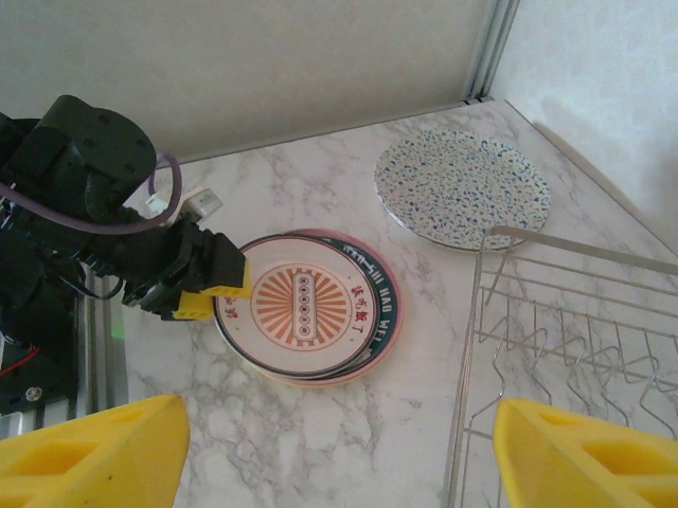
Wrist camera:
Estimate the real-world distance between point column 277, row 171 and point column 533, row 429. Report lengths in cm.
distance from point column 277, row 171 to point column 533, row 429 is roughly 60.6 cm

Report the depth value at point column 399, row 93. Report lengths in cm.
Seen from the camera, point column 399, row 93 lies at a depth of 79.5 cm.

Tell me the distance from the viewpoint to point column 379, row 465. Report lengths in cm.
Point column 379, row 465 lies at roughly 39.0 cm from the camera.

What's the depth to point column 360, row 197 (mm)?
Point column 360, row 197 lies at roughly 614 mm from the camera.

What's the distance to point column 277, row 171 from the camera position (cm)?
In this image, the depth of point column 277, row 171 is roughly 64.4 cm.

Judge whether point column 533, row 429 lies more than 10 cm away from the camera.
no

